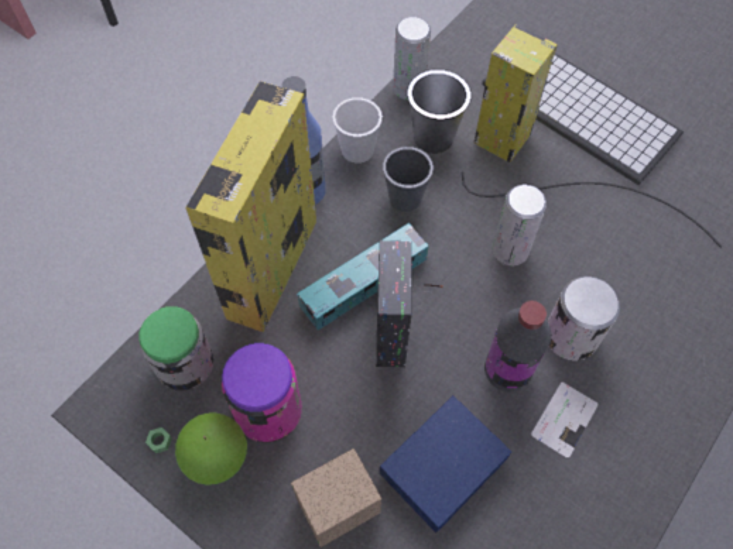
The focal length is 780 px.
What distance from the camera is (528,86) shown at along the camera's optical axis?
1.044 m

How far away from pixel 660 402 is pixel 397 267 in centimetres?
40.1

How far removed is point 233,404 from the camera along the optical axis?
896 millimetres

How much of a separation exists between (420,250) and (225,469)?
386 millimetres

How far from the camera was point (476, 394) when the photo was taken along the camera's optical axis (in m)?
1.020

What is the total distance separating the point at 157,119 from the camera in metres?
2.205

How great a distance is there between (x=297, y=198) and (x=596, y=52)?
24.76 inches

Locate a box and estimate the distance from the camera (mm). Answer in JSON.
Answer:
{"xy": [444, 463], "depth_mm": 940}

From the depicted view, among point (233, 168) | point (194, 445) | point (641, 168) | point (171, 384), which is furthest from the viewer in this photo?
point (641, 168)

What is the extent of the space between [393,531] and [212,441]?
0.241 m

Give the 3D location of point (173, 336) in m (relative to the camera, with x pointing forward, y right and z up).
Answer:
(0.942, -0.231, -0.074)

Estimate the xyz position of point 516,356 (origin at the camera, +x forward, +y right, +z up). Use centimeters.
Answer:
(91.8, 17.7, -9.7)

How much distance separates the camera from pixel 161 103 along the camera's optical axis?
2231mm

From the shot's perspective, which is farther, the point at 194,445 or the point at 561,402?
the point at 561,402

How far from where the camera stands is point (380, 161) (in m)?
1.195

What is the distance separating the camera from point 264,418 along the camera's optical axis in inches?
35.50

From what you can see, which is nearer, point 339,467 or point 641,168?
point 339,467

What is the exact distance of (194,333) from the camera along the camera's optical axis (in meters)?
0.944
